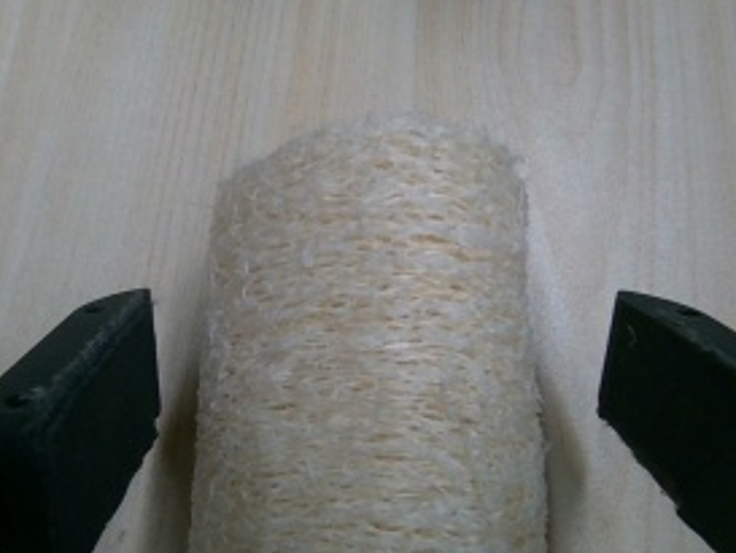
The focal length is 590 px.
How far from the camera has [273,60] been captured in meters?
0.14

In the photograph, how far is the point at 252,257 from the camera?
0.07 meters

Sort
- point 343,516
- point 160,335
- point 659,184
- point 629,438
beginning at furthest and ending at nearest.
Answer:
point 659,184 > point 160,335 > point 629,438 > point 343,516

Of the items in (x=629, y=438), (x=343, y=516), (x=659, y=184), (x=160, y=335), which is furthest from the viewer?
(x=659, y=184)

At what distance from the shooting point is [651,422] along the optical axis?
85 millimetres

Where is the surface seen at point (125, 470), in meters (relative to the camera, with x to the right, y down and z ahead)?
(-0.034, 0.027, 0.078)

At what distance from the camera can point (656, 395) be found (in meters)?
0.08

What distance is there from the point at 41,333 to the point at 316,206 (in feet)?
0.24

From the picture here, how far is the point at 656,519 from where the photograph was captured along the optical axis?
110 mm

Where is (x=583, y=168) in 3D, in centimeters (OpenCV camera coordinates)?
(4.8, -2.4, 13.4)

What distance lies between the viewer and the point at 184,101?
131 mm

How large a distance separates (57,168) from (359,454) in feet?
0.33

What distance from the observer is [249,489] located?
65 millimetres

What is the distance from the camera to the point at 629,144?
0.14 m

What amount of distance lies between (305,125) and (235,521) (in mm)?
91

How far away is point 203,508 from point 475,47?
0.394 ft

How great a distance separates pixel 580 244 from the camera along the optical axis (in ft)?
0.42

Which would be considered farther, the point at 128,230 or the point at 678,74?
the point at 678,74

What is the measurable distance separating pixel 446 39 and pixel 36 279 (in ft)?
0.35

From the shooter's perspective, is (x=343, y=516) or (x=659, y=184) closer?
(x=343, y=516)

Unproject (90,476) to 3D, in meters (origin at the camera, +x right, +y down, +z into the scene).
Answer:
(-0.034, 0.024, 0.069)

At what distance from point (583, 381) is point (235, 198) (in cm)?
7.8

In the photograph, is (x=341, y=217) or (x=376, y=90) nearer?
(x=341, y=217)
